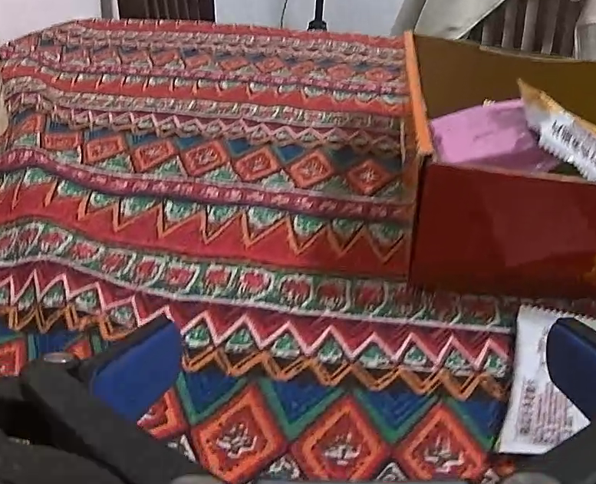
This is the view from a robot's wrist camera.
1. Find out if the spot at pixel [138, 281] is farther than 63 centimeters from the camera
nope
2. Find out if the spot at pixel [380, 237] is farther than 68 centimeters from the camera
nope
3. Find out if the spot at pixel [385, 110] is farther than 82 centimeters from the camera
nope
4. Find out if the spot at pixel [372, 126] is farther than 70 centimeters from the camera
nope
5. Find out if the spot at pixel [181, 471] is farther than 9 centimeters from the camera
nope
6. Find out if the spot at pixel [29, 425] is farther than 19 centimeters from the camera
nope
